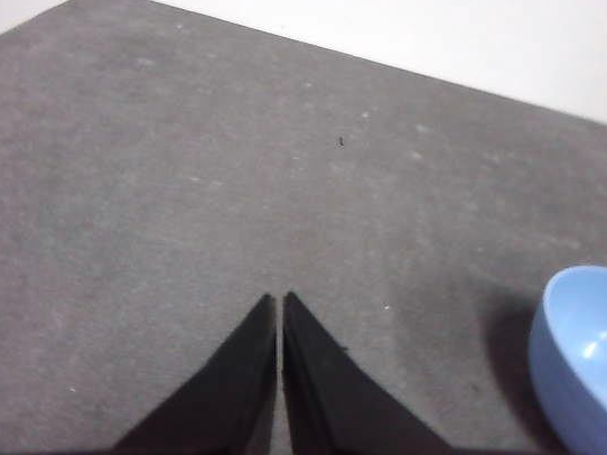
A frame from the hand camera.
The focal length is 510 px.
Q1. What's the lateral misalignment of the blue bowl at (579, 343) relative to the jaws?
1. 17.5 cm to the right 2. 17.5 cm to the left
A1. 1

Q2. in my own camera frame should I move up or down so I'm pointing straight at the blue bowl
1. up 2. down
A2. 2

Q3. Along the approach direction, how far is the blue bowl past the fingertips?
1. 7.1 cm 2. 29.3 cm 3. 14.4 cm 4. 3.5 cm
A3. 3

